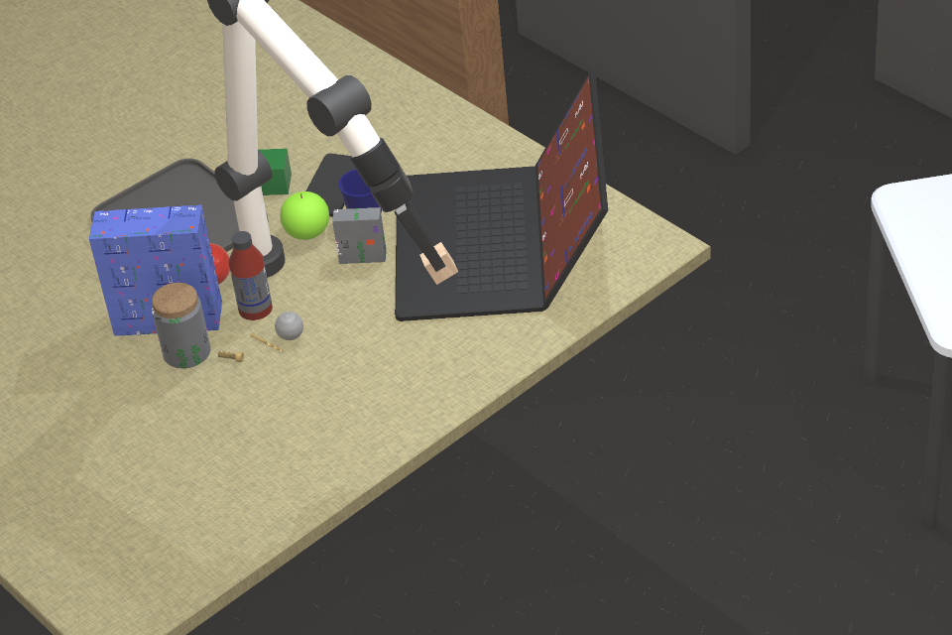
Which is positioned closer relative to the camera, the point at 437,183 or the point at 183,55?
the point at 437,183

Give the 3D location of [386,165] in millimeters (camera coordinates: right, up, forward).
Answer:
(-124, 210, 3062)

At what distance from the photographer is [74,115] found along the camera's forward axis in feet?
12.874

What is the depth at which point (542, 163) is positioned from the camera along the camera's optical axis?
12.008 ft

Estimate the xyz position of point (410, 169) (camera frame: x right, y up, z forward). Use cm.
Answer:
(-11.1, 25.0, 373.7)

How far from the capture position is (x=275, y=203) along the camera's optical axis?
3.698m

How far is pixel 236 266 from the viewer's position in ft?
11.221

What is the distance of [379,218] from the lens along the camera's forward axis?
11.503 feet

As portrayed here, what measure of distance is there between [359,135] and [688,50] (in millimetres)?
1796

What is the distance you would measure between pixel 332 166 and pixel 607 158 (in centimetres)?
118.6

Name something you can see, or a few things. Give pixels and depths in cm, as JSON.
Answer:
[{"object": "jar", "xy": [180, 325], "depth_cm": 335.3}, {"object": "ball", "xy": [289, 325], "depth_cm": 341.7}]

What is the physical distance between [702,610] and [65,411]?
119.1 centimetres

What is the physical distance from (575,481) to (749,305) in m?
0.581

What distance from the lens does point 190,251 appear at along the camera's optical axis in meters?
3.367

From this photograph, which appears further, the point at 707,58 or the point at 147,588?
the point at 707,58

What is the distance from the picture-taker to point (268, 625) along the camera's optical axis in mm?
3918

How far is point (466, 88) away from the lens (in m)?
4.658

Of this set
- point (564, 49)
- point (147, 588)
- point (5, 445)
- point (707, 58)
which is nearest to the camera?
point (147, 588)
